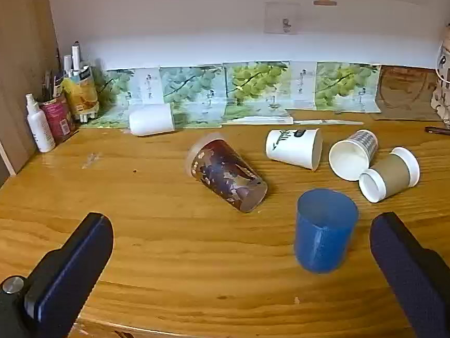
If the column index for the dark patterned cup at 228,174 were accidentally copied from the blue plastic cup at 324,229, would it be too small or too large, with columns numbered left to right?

Too large.

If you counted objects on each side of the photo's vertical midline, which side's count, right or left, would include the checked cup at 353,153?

Right.

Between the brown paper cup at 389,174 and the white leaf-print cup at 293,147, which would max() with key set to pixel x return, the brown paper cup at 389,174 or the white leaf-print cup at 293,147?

The brown paper cup.

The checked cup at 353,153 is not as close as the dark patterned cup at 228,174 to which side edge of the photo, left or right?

Left.

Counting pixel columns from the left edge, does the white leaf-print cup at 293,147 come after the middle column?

Yes.

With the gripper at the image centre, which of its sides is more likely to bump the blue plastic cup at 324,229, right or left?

Right.

